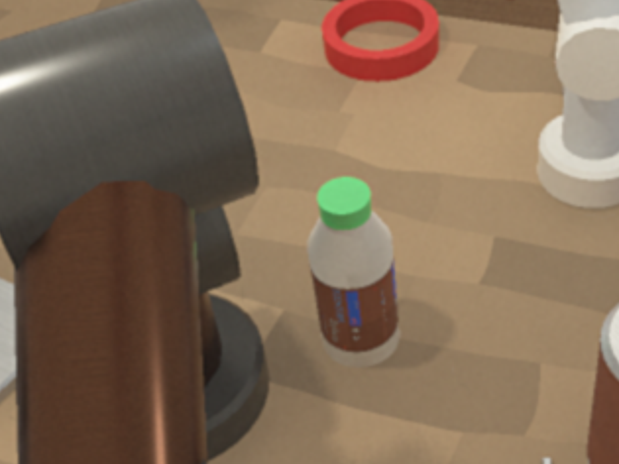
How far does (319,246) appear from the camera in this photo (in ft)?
1.981

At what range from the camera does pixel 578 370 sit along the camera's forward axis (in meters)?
0.639

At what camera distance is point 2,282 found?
0.733m

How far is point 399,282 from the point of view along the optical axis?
2.321 ft

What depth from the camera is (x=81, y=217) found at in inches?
14.96
